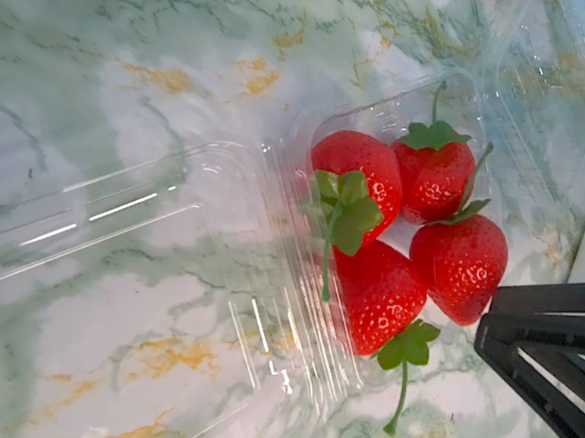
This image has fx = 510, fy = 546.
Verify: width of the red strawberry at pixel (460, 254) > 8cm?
No
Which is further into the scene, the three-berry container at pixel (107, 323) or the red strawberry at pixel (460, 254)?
The red strawberry
